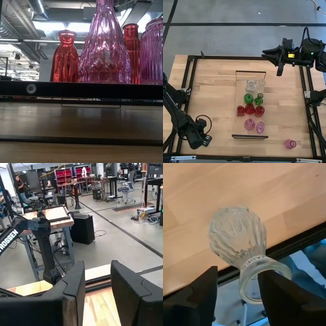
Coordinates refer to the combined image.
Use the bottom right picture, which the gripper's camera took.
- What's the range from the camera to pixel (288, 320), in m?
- Pixel (288, 320) sits about 0.070 meters away.
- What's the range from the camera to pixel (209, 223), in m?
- 0.186 meters or so.
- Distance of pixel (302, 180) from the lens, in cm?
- Pixel (302, 180) sits about 19.9 centimeters away.
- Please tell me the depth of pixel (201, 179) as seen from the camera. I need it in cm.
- That's 15.8 centimeters.
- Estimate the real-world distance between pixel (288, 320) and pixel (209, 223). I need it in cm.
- ~14.5 centimeters
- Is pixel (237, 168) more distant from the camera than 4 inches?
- Yes
